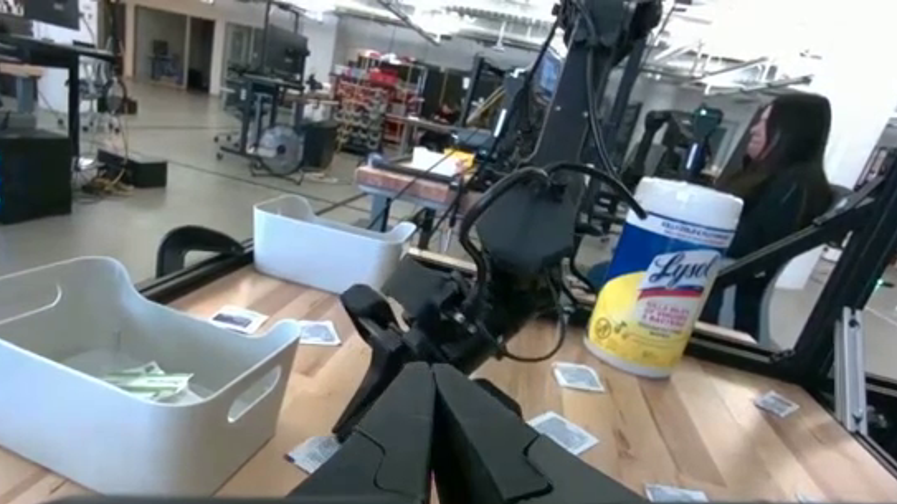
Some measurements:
Prompt: Determine how far the end effector tips are from the white bin at x=45, y=328. Answer in mm.
Response: about 383 mm

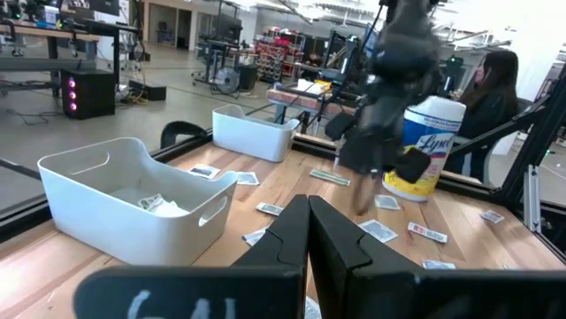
Prompt: Determine how far the end effector tips are from the white bin at x=99, y=176. Answer in mm.
Response: about 384 mm

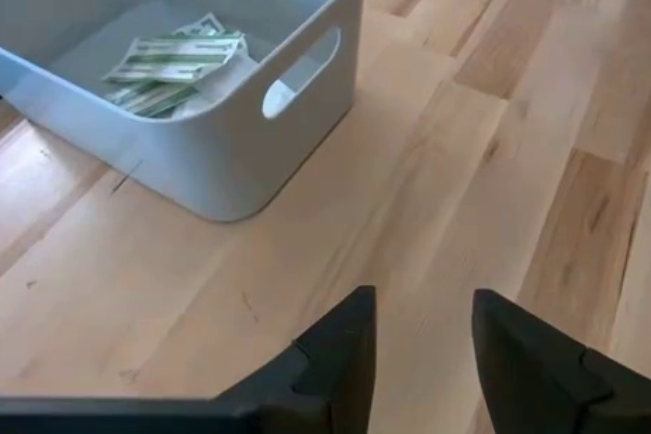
Prompt: Determine how far the end effector tips are from the white bin at x=40, y=31. Answer in mm.
Response: about 305 mm

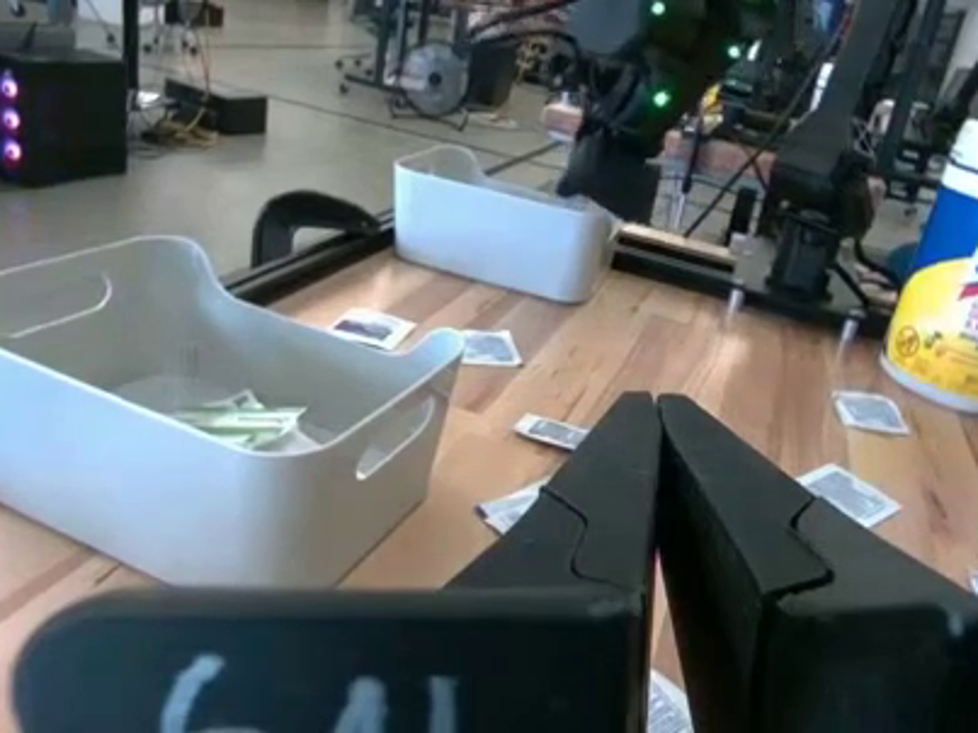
Prompt: Determine how far the end effector tips are from the white bin at x=61, y=331. Answer in mm.
Response: about 376 mm

